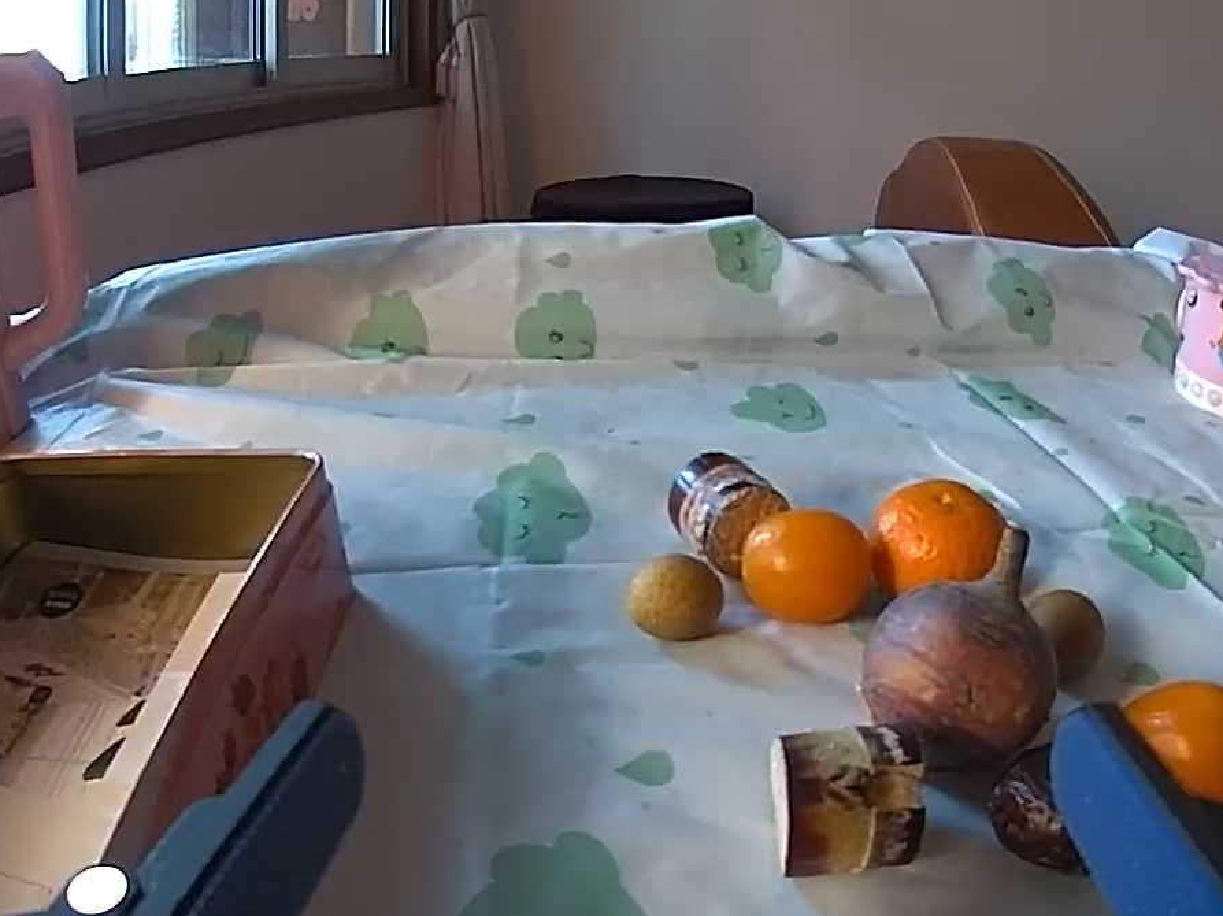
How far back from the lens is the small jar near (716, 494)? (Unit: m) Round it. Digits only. 0.26
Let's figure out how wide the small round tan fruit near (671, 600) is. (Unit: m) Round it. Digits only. 0.03
